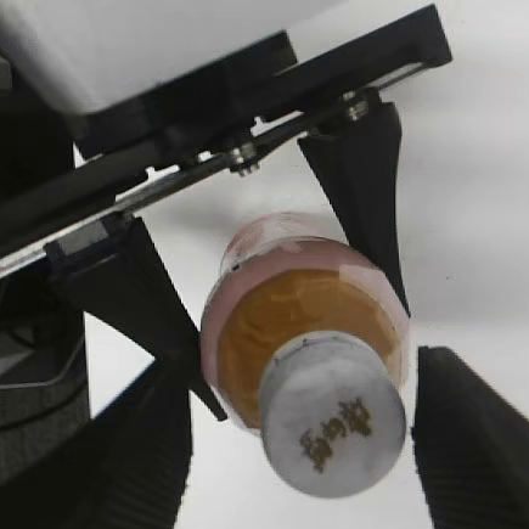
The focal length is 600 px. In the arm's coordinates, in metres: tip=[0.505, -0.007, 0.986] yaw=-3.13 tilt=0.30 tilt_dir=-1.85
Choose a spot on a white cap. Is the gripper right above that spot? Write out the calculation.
White cap: pixel (333, 426)
Spot straight below the gripper: (307, 394)
Error right in the picture: about 0.004 m
Error up in the picture: about -0.003 m
Picture right, in the arm's axes = (cos(yaw), sin(yaw)) = (cos(-3.13), sin(-3.13)) = (-1.000, -0.012)
Picture up, in the arm's axes = (-sin(yaw), cos(yaw)) = (0.012, -1.000)
Move = error right * picture right + error up * picture up = 0.004 * (-1.000, -0.012) + (-0.003) * (0.012, -1.000) = (-0.004, 0.003) m
Goal = tip + move = (0.505, -0.007) + (-0.004, 0.003) = (0.501, -0.004) m
Distance to move = sqrt((-0.004)^2 + 0.003^2) = 0.005 m
Lined up (within 0.02 m)? 0.005 < 0.02, so yes
